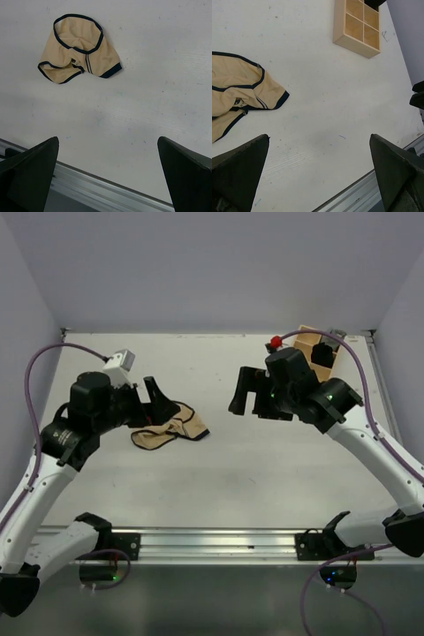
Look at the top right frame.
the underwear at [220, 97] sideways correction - 19.2 centimetres left
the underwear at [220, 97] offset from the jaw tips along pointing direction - 14.5 centimetres
